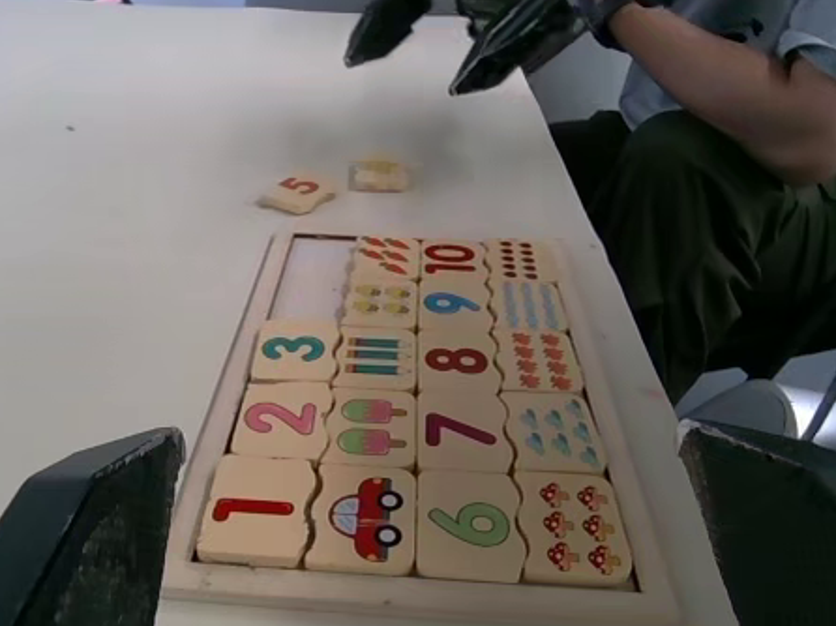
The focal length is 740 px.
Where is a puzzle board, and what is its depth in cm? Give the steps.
Position in the image: (411, 452)
Edge pixels: (207, 415), (623, 434)
Apparent span = sqrt((623 - 207)**2 + (434 - 415)**2) = 416 px
True span ~ 13.1 cm
Distance = focal length * true span / apparent span = 740 * 13.1 / 416 = 23.3 cm
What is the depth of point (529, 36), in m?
0.380
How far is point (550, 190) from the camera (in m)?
0.393
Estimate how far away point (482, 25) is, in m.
0.404
